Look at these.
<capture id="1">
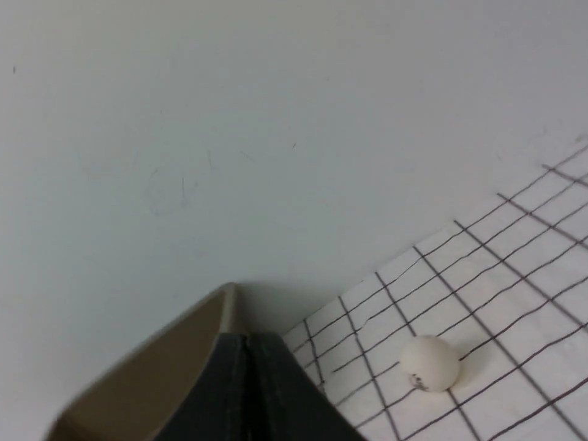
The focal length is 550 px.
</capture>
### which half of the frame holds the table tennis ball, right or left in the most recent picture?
right

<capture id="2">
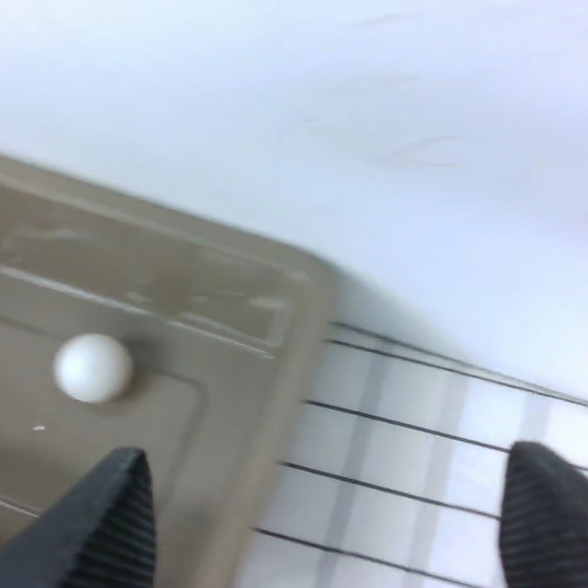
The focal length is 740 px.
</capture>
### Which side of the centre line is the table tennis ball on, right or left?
left

